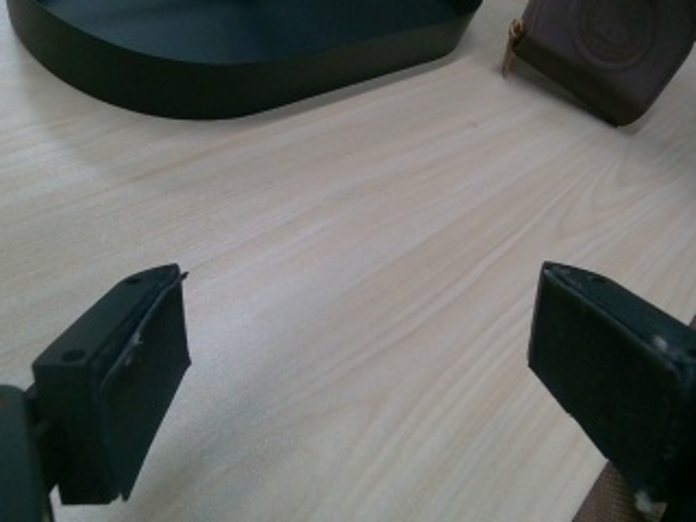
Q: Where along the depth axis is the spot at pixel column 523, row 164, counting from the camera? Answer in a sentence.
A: Along the camera's viewing axis, the spot at pixel column 523, row 164 is 27.3 cm out.
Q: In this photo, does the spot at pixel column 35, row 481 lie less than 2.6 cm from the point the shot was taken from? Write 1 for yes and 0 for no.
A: 0
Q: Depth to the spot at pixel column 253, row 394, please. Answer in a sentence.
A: Relative to the camera, the spot at pixel column 253, row 394 sits at a depth of 14.8 cm.
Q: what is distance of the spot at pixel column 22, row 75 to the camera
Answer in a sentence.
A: The spot at pixel column 22, row 75 lies at roughly 18.6 cm from the camera.
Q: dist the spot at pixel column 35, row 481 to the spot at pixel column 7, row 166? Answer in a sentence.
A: As the crow flies, the spot at pixel column 35, row 481 to the spot at pixel column 7, row 166 is 15.6 cm.
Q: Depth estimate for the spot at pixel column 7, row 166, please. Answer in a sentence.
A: The z-distance from the camera to the spot at pixel column 7, row 166 is 16.1 cm.
